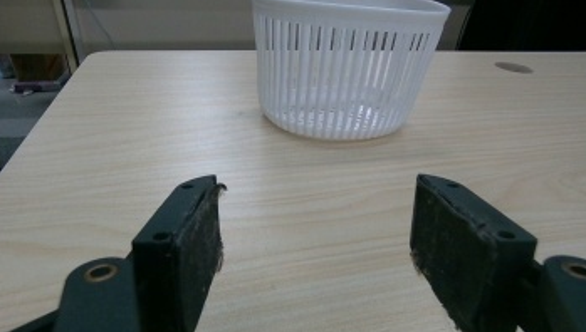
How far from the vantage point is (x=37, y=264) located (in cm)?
15.8

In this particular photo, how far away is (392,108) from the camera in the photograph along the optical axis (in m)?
0.28

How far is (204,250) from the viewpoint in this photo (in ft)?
0.27

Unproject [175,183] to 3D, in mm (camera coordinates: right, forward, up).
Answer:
(-70, 217, -11)

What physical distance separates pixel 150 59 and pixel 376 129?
0.29 m

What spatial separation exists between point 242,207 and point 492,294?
150 mm

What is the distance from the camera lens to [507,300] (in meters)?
0.07

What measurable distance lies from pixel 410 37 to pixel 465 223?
19.6cm

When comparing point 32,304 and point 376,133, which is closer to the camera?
point 32,304

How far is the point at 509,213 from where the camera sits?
0.723 ft

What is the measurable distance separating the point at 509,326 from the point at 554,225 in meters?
0.18

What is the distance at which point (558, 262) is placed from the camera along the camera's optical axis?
6.4 centimetres

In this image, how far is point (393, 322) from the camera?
14.8cm

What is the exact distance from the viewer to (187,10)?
148.0cm

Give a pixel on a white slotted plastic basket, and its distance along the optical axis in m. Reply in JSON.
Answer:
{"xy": [348, 62], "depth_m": 0.245}

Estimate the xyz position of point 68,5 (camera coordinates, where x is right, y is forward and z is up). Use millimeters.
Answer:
(-824, 1329, 587)

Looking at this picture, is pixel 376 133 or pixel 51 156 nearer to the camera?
pixel 51 156

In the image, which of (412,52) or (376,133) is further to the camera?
(376,133)
